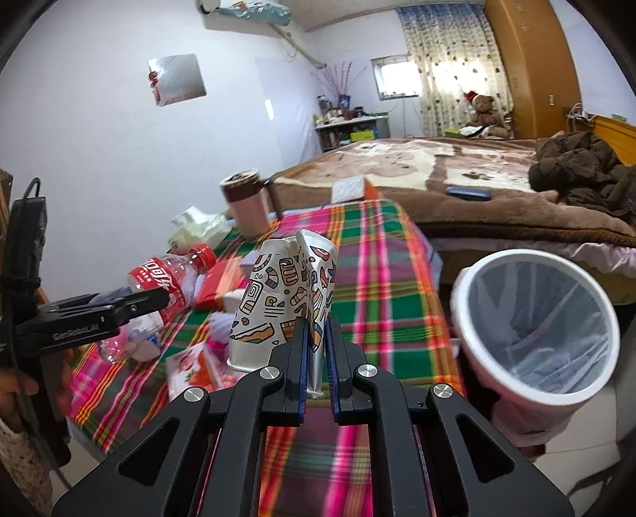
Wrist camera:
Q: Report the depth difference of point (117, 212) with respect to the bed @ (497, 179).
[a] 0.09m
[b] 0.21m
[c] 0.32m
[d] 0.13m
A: c
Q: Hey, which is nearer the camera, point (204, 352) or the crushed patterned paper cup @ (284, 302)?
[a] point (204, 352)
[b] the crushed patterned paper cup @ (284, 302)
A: b
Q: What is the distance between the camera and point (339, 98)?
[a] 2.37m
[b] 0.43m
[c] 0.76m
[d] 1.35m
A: a
